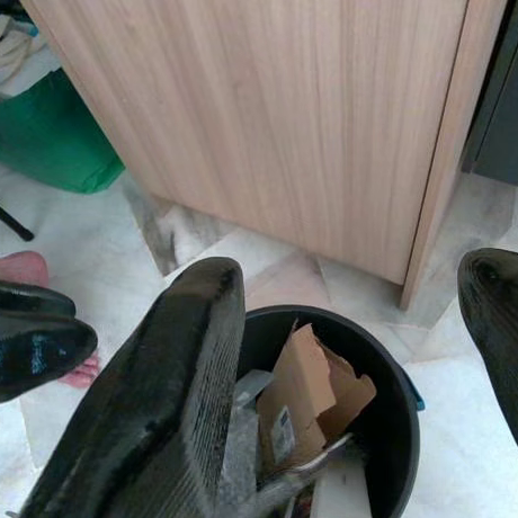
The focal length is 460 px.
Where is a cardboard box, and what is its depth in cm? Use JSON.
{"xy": [315, 394], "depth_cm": 47.5}
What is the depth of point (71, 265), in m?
0.900
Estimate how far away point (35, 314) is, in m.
0.152
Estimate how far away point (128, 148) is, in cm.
78.2
